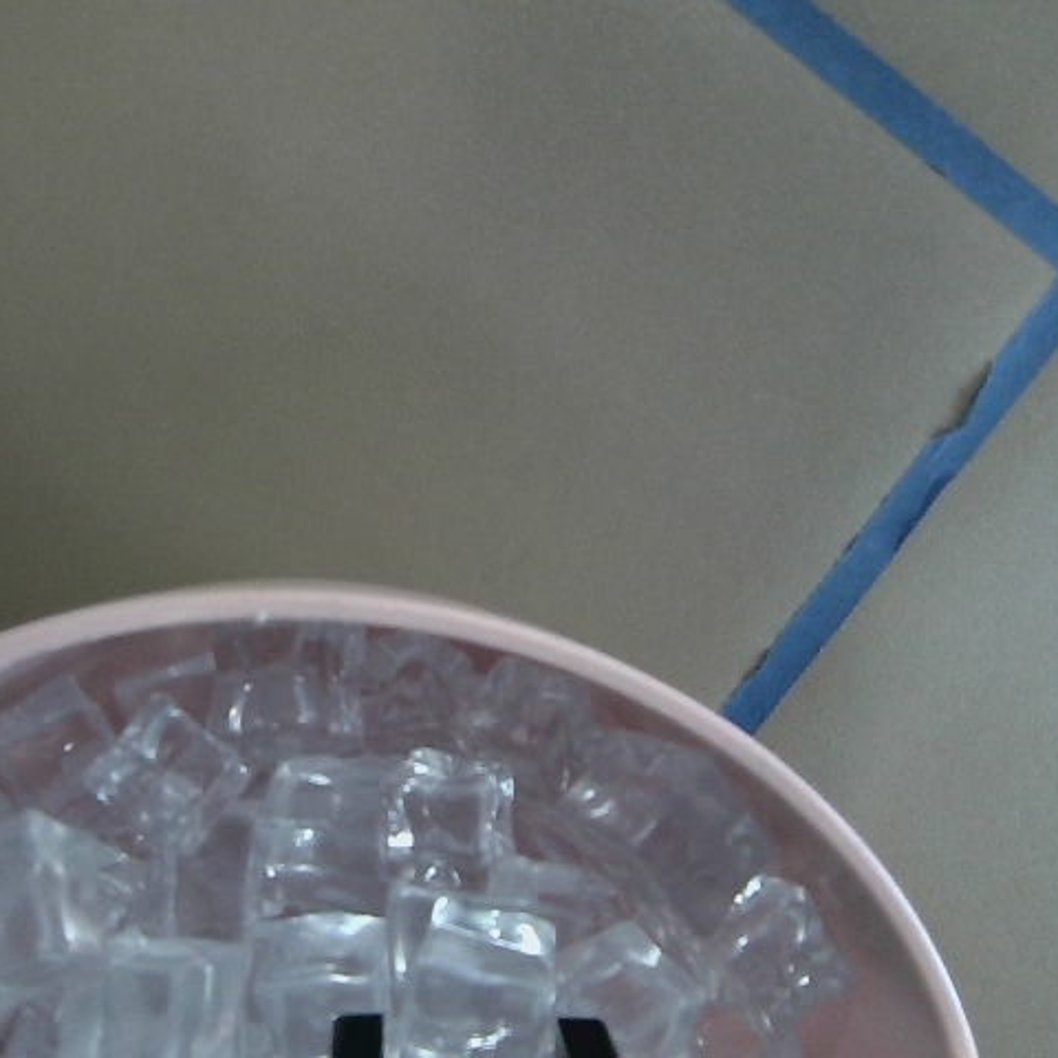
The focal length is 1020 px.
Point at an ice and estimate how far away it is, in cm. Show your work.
Location: (318, 964)
Edge pixels: (252, 985), (386, 985)
Span in the image = 386 − 252 = 134 px
True span ≈ 2.3 cm
Depth = focal length × true span ÷ span in the image = 1020 × 2.3 ÷ 134 = 17.5 cm
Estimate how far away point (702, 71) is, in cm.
20.8
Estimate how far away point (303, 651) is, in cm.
17.8
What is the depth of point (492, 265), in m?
0.213
